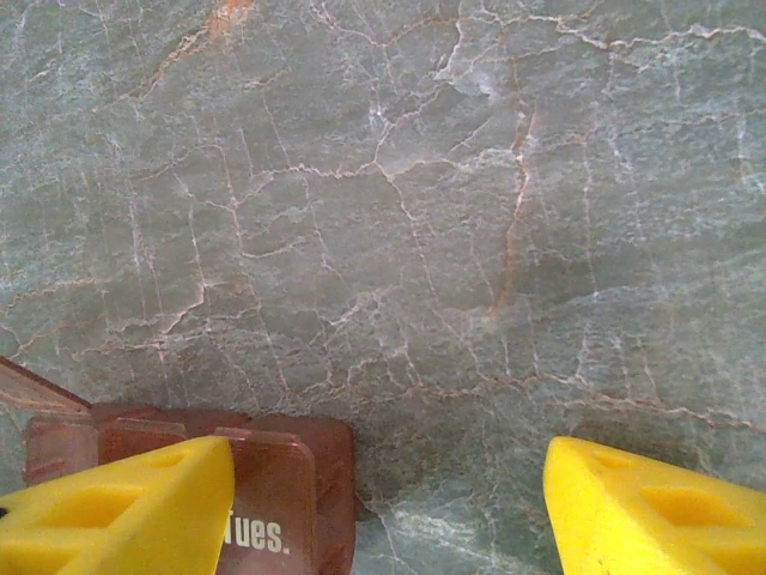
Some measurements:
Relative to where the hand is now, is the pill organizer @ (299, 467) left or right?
left
